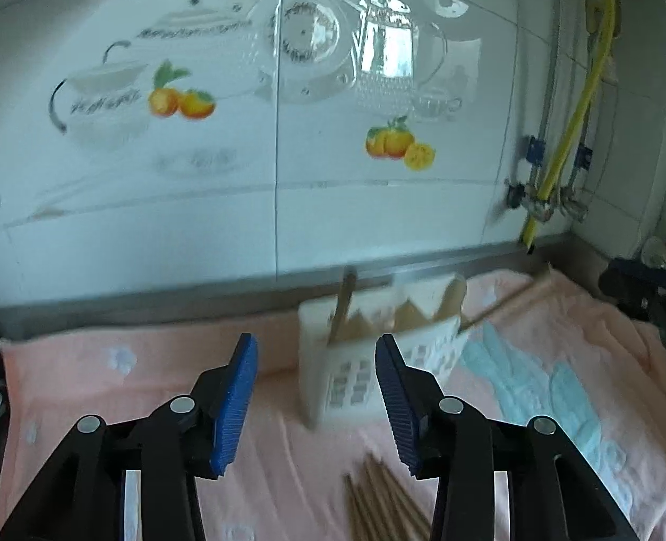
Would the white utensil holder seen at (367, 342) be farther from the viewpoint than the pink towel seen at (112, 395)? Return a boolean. false
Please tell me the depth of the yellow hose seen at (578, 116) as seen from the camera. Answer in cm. That's 36.0 cm.
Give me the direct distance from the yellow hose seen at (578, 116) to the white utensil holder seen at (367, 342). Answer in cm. That's roughly 47.2 cm.
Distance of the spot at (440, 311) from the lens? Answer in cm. 37.9 cm, roughly.
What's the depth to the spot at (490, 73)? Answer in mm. I'd estimate 341 mm.
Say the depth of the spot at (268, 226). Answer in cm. Depth: 35.5 cm.
